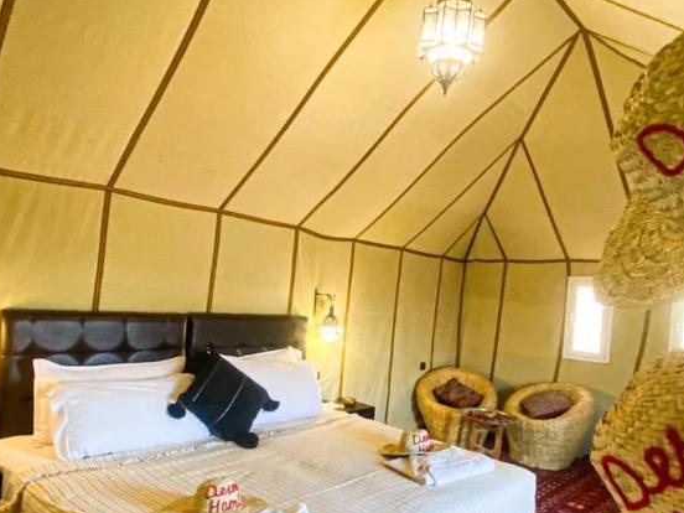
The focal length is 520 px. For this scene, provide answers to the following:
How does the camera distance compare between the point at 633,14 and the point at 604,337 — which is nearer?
the point at 633,14

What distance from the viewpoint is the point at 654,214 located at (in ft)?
1.65

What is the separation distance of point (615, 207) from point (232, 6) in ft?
11.5

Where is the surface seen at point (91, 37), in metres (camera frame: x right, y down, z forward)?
(-1.12, -0.96, 2.52)

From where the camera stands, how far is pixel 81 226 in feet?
10.5

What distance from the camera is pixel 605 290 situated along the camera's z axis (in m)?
0.57

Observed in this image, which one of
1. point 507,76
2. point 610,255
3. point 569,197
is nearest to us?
point 610,255

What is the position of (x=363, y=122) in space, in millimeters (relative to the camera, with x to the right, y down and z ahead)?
(158, -857, 3550)

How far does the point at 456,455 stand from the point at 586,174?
2.88 m

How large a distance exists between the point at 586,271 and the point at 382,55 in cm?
324

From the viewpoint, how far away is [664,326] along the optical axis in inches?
183

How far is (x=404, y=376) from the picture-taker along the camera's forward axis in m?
5.45

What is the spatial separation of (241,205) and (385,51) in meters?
1.47

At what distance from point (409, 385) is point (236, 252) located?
2617mm

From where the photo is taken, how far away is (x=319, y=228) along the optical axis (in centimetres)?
450

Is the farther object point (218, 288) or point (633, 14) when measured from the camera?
point (218, 288)

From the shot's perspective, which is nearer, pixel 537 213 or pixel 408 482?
pixel 408 482

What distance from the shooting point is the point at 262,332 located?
156 inches

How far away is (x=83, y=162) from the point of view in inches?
121

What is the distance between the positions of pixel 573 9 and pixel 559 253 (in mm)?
2701

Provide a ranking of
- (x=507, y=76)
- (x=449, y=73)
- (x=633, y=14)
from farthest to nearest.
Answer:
1. (x=507, y=76)
2. (x=633, y=14)
3. (x=449, y=73)

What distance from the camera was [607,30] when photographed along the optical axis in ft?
10.4

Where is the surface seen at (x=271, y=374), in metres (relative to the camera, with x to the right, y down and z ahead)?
(-0.46, 0.82, 3.46)
